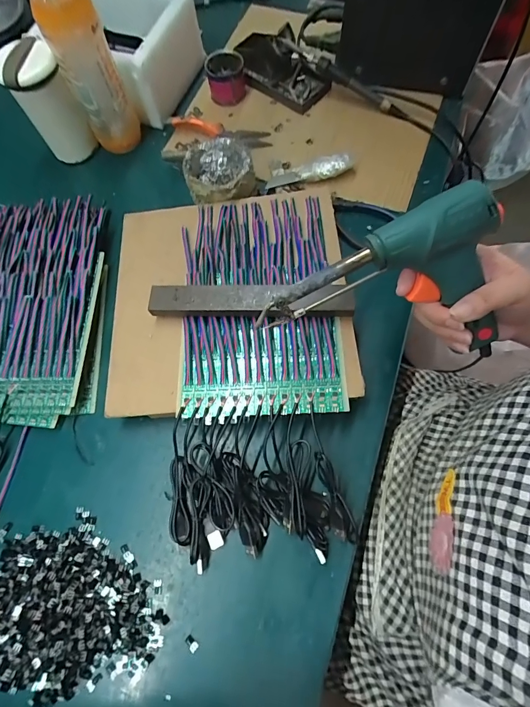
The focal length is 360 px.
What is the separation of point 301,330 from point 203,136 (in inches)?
14.41

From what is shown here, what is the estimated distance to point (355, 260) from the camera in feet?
0.918

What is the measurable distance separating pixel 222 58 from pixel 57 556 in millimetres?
684

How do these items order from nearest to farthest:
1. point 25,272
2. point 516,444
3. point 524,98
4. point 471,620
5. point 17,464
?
1. point 471,620
2. point 516,444
3. point 17,464
4. point 25,272
5. point 524,98

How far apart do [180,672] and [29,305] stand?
1.318ft

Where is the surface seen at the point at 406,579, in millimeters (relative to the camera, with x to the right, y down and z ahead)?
(130, 208, 335)

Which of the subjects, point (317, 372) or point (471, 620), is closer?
point (471, 620)

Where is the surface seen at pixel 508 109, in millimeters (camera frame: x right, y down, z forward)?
(987, -987, 1477)

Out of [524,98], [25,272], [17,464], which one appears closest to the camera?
[17,464]

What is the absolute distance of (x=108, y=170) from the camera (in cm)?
58.0

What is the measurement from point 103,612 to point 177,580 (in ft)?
0.220

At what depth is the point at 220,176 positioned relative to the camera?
0.451m

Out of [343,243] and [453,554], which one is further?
[343,243]

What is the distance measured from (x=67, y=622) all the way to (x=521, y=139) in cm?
192.0

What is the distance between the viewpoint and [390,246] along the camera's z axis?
0.269 metres

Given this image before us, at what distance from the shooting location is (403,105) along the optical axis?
1.743 ft

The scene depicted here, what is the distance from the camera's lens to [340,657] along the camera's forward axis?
1.249ft

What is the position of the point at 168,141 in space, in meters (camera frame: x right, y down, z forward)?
(-0.150, -0.330, 0.566)

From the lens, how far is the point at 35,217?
1.576 ft

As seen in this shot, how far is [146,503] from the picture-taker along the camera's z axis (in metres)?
0.364

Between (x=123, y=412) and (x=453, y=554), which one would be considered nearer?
(x=453, y=554)

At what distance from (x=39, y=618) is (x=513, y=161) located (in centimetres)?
182.9

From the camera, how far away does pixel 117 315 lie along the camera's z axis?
0.402 metres
